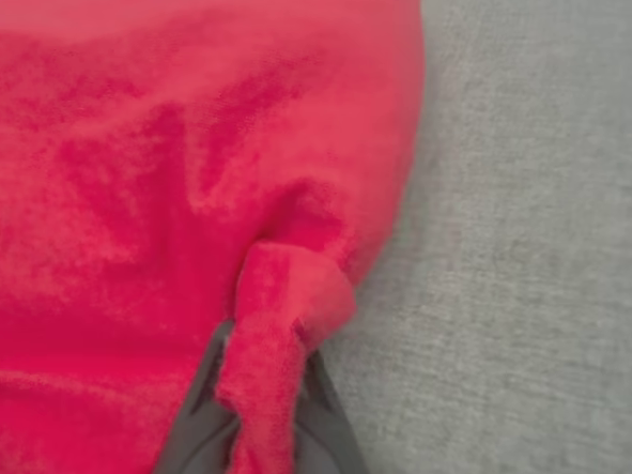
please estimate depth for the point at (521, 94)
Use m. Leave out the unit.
0.145
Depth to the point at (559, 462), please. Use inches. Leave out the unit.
3.4
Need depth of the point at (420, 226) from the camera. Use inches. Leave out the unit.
4.8
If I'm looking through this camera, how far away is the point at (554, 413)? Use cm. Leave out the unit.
9.1
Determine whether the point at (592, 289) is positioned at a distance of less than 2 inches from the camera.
No
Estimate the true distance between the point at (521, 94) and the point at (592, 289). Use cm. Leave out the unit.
6.2
